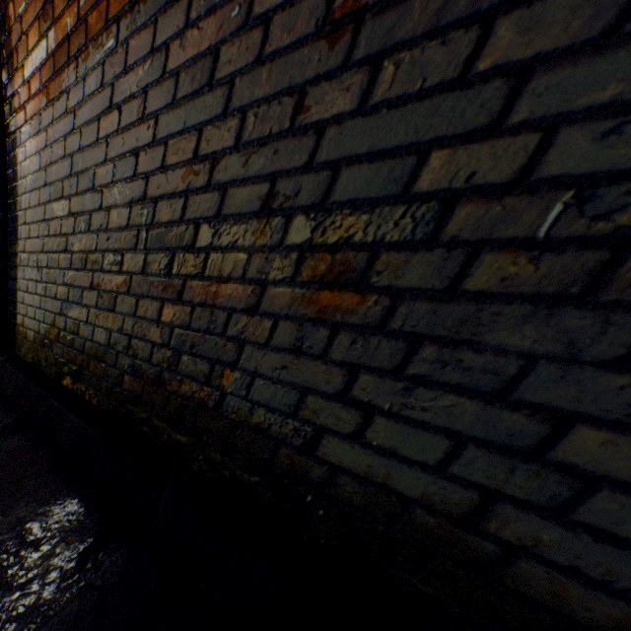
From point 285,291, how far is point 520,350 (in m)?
0.49

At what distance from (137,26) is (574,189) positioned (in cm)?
127

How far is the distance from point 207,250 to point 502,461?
849mm

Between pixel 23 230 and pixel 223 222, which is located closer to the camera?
pixel 223 222

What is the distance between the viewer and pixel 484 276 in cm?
51

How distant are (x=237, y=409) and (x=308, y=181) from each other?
0.64 m

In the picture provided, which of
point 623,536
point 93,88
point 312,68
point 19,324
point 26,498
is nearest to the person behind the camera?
point 623,536

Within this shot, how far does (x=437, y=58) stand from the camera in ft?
1.67

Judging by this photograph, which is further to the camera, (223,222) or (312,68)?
(223,222)

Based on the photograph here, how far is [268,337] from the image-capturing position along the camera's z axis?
0.81m

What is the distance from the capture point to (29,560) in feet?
3.45

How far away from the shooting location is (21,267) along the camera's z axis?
205 cm

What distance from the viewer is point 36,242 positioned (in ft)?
5.91

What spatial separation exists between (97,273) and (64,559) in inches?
41.1

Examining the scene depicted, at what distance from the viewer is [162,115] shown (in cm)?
96

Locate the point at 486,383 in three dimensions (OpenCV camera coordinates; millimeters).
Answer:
(284, 112, 523)

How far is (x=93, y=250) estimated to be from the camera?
1370 millimetres

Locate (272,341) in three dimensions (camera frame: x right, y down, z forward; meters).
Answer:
(-0.11, 0.07, 0.80)

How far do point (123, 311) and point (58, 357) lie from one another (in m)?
0.93

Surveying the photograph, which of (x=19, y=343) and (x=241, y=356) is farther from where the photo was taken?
(x=19, y=343)

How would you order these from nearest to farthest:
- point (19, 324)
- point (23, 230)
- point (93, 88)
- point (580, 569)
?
point (580, 569) → point (93, 88) → point (23, 230) → point (19, 324)

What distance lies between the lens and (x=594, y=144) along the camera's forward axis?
1.36ft

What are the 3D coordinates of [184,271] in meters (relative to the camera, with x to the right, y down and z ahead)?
(-0.41, -0.14, 0.99)
